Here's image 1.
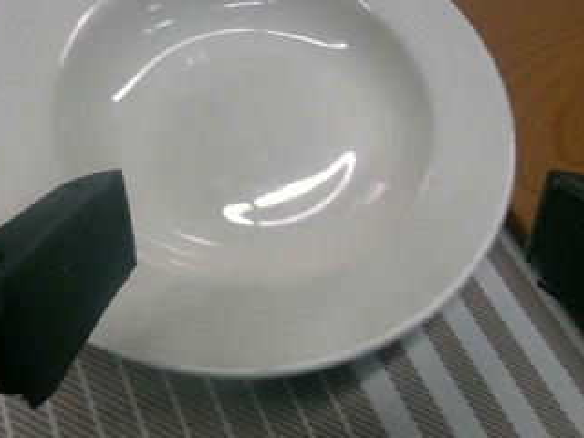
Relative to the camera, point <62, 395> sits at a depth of 5.5 in.
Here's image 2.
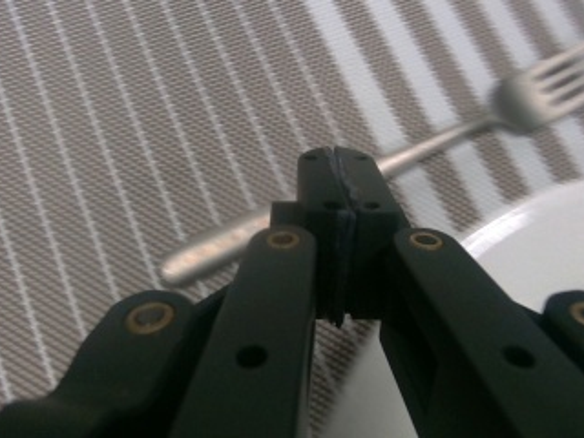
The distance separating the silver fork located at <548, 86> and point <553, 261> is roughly 3.3 in.
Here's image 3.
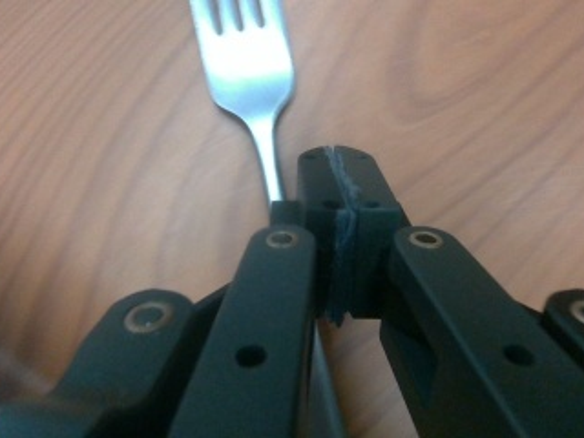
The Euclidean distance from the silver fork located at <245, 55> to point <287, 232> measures 2.2 in.
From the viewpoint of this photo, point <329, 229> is 3.4 in away.
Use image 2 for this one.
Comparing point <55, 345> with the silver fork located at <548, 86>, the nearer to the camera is point <55, 345>.
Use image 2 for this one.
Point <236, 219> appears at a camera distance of 5.1 in.
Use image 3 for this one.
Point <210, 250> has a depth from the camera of 4.3 in.
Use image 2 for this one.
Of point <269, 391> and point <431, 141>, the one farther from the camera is point <431, 141>.
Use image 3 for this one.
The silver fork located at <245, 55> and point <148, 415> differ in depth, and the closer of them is point <148, 415>.
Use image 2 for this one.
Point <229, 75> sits 5.6 in from the camera.
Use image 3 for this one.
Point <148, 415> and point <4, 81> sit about 4.0 in from each other.
